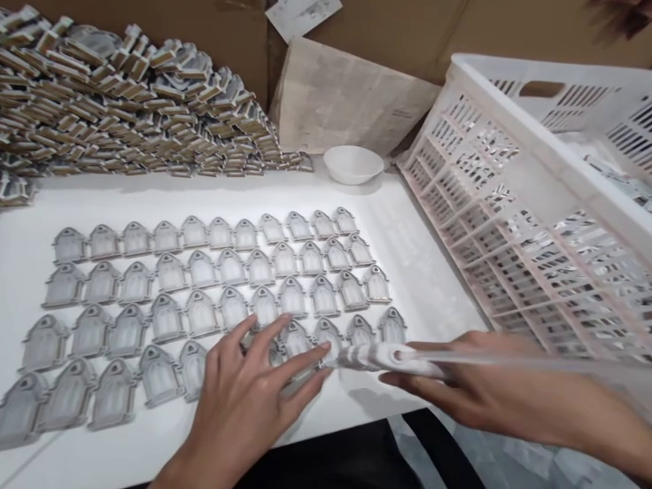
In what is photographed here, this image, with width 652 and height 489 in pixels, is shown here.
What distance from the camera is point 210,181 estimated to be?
506mm

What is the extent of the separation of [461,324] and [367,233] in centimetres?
22.9

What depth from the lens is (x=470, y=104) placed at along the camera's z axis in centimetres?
37.7

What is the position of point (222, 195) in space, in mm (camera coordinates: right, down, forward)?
(-177, -112, 482)

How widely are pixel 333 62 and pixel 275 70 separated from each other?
9.4 cm

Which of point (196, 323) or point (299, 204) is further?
point (299, 204)

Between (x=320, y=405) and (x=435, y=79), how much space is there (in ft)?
2.12

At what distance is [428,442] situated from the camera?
388 millimetres

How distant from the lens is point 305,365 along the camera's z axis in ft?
0.94

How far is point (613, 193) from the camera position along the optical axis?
227mm

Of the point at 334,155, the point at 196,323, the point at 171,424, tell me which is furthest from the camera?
the point at 334,155

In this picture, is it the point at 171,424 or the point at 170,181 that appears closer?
the point at 171,424

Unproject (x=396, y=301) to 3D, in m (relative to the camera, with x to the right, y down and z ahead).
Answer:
(0.102, 0.109, 0.397)

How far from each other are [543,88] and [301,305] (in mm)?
601

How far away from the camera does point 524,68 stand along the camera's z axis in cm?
42.5

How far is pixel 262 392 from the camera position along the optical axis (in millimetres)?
246

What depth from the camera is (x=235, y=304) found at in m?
0.36

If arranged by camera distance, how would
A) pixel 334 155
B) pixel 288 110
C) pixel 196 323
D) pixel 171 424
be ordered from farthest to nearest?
pixel 334 155
pixel 288 110
pixel 196 323
pixel 171 424

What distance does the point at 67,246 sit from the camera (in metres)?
0.38

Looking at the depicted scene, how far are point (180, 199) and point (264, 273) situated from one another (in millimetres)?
228

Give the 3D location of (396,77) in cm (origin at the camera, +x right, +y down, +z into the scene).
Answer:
(10.7, -33.7, 43.2)

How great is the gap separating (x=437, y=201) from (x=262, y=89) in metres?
0.38

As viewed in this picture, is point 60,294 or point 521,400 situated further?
point 60,294
